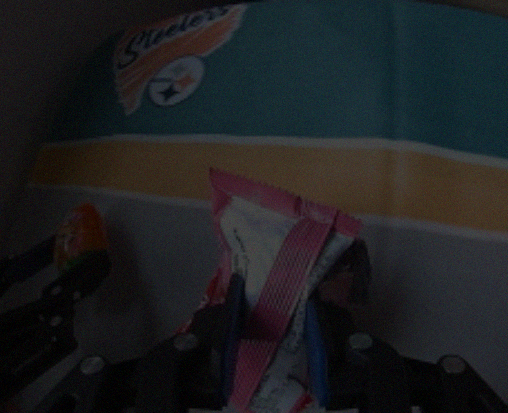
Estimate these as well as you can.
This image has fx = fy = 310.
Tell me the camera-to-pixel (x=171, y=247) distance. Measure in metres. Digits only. 0.210
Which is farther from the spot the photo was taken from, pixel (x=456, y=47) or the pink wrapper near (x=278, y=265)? pixel (x=456, y=47)
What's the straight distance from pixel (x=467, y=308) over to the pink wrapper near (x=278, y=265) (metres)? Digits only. 0.121
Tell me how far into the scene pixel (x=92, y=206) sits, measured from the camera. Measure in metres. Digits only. 0.205
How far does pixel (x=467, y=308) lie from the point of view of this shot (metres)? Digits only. 0.137
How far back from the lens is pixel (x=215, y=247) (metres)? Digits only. 0.199
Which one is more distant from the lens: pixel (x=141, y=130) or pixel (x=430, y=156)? pixel (x=141, y=130)
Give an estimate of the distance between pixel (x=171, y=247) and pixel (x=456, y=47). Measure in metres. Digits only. 0.275
